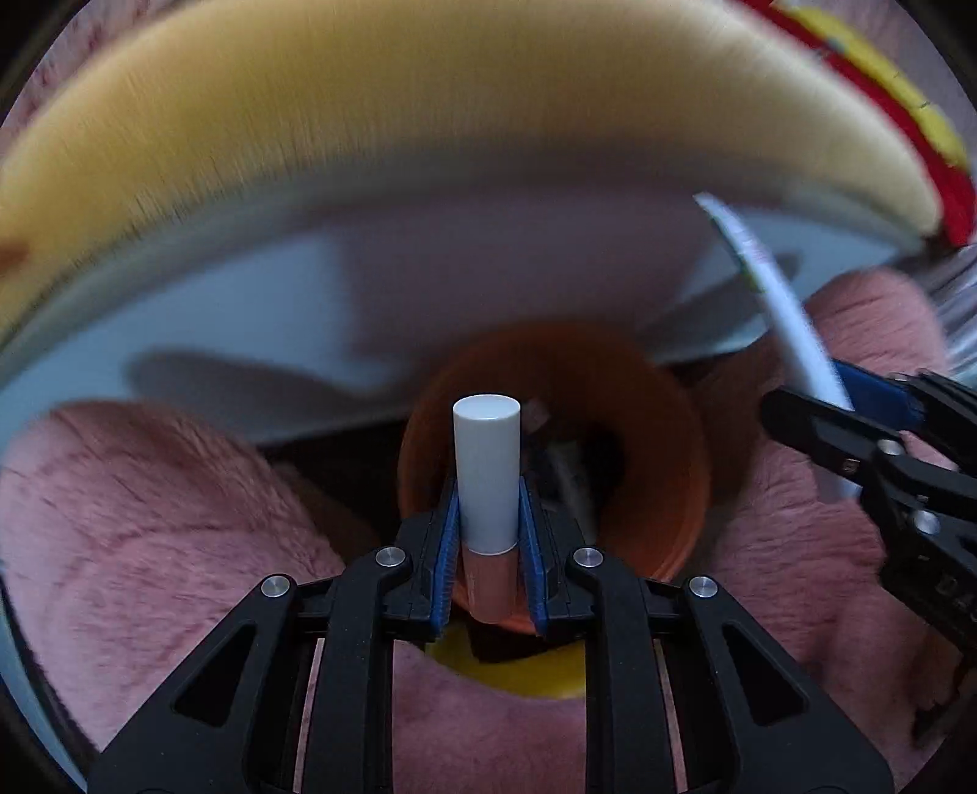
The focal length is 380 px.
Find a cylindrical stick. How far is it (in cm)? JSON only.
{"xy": [487, 489], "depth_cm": 10.1}
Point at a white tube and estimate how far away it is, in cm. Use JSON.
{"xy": [788, 324], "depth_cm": 9.0}
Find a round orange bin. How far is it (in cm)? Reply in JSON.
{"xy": [684, 483], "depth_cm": 28.8}
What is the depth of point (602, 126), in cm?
9.3
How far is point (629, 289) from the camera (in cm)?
25.2
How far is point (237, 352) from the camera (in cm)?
20.9
